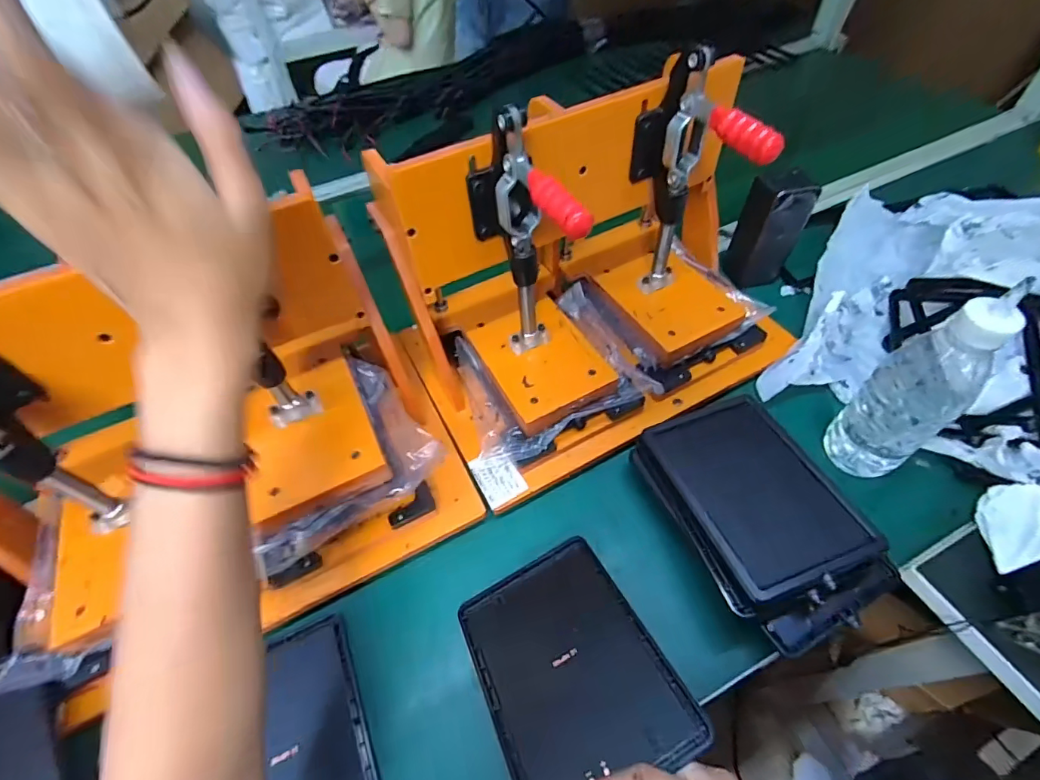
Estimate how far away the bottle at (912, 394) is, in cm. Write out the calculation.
Edges: (826, 452), (1021, 293)
Real size ≈ 20.1 cm
Size in pixels = √((1021 - 826)² + (452 - 293)²) = 252 px
Focal length ≈ 470 px
Distance = focal length · real size / size in pixels = 470 · 20.1 / 252 = 37.5 cm
